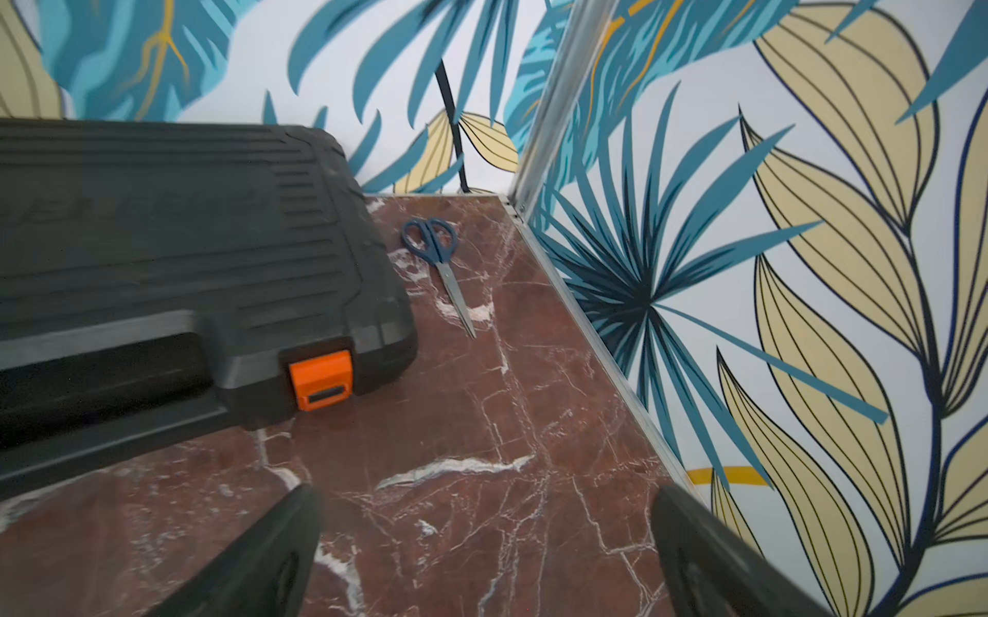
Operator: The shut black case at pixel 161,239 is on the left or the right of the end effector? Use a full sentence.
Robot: To grasp the shut black case at pixel 161,239, the jaws have to slide left.
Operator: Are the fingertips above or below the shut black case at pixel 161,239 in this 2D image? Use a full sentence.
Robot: In the 2D image, the fingertips are below the shut black case at pixel 161,239.
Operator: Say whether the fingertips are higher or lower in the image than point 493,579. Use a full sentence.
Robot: The fingertips are higher in the image.
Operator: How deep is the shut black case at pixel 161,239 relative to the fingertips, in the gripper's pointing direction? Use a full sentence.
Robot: Along the tool axis, the shut black case at pixel 161,239 sits beyond the tool tip by 6.6 in.
